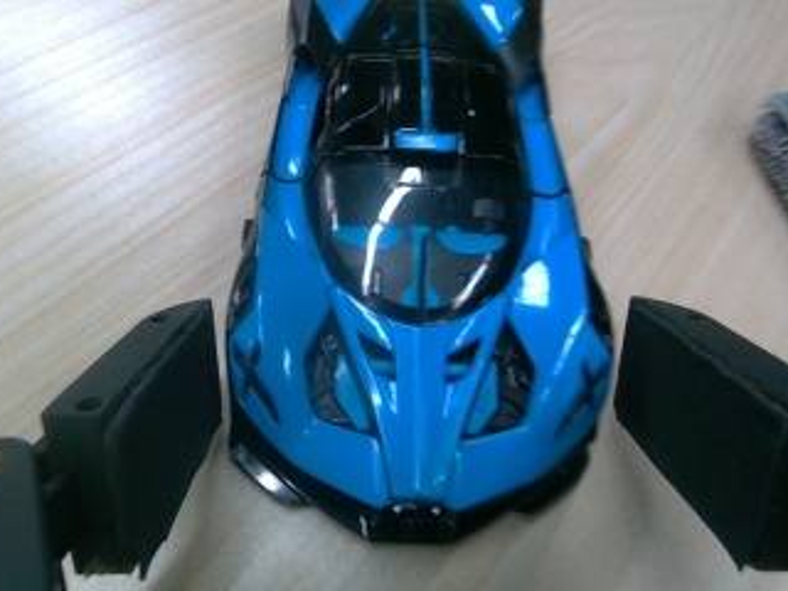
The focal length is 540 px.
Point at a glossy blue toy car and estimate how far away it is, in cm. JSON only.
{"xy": [419, 328], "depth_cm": 8.0}
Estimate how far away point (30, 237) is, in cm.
12.6
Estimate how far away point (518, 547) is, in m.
0.10
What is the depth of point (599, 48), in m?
0.18
